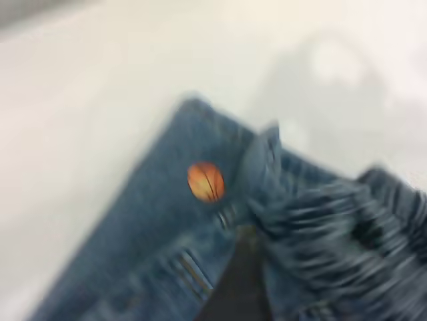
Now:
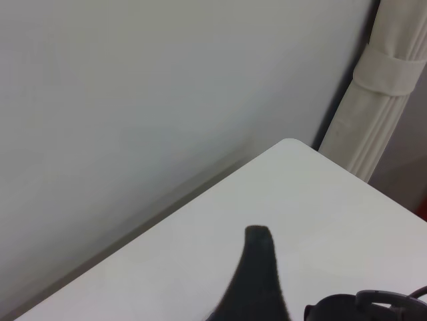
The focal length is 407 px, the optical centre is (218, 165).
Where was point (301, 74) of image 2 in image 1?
out of view
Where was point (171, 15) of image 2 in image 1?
out of view
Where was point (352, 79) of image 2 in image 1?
out of view
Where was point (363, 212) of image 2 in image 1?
out of view
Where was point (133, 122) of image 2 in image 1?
out of view
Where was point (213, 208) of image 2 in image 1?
out of view
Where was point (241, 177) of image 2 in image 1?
out of view
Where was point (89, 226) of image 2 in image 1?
out of view
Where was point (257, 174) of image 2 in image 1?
out of view
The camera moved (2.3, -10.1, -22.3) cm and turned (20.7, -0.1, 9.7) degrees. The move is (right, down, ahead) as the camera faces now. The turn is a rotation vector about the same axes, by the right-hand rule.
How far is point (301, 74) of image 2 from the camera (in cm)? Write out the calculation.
Same point in image 1: out of view, so can't triangulate
Depth by eye ≈ 95.1 cm
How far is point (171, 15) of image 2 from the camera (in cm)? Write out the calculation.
Same point in image 1: out of view, so can't triangulate
Depth by eye ≈ 52.7 cm
